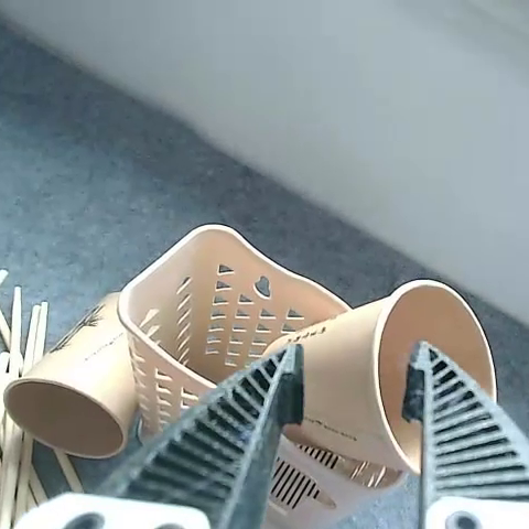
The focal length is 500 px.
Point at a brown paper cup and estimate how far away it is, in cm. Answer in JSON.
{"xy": [73, 402], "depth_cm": 33.0}
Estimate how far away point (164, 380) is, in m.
0.240
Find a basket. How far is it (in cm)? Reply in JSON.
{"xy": [205, 309], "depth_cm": 31.0}
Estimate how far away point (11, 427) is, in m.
0.311
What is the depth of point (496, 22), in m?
0.338
